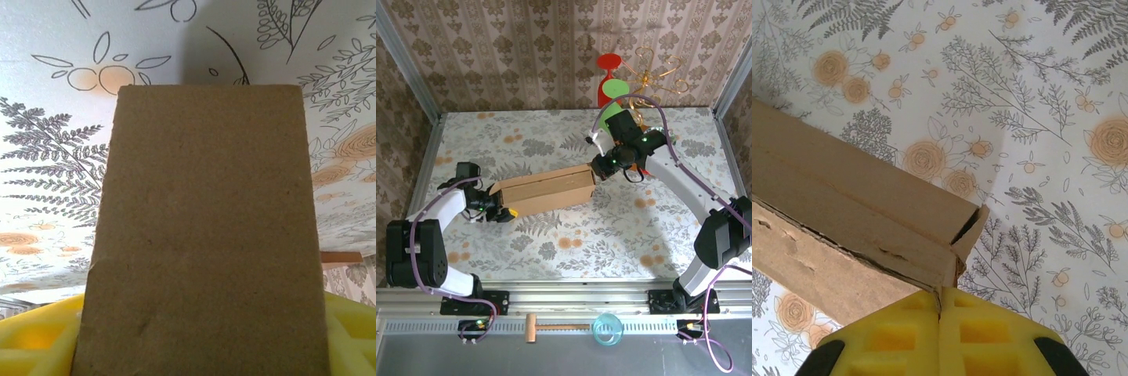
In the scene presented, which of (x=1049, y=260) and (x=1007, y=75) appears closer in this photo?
(x=1049, y=260)

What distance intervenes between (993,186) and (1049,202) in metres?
0.051

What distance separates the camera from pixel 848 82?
319 mm

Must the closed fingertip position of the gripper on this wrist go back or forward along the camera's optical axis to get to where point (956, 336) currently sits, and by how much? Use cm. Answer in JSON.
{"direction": "back", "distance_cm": 2.7}

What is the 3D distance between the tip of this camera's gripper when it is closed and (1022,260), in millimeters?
193

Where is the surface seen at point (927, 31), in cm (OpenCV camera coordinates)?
(-1.3, -16.0, 31.1)

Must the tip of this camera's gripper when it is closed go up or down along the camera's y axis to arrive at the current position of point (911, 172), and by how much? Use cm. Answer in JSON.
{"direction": "up", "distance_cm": 5.1}

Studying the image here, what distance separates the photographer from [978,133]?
0.290 metres

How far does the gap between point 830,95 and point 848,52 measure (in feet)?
0.166

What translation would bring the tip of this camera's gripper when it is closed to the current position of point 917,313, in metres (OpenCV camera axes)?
(-0.005, -0.005, -0.019)

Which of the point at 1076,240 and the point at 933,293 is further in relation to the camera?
the point at 1076,240

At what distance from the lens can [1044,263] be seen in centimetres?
26.6

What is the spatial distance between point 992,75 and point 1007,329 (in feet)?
0.883

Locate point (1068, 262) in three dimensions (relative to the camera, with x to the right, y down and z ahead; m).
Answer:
(0.111, 0.064, 0.263)

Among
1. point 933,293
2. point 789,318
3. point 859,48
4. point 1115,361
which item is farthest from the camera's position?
point 859,48

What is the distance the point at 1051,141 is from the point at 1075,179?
40 millimetres

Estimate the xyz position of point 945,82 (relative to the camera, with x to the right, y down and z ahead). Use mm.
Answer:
(5, -105, 302)

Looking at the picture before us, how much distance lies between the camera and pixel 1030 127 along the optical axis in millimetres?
283

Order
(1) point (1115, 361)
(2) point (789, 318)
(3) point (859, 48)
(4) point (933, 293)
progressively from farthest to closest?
1. (3) point (859, 48)
2. (2) point (789, 318)
3. (1) point (1115, 361)
4. (4) point (933, 293)

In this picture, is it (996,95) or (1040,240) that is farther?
(996,95)

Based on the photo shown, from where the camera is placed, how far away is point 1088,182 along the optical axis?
0.269 metres

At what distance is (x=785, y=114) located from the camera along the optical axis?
0.316 m

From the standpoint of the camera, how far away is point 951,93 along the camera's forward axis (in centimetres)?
29.9

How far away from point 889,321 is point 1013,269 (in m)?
0.217

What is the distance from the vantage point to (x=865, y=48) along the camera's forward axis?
0.320 meters

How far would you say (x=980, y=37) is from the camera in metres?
0.301
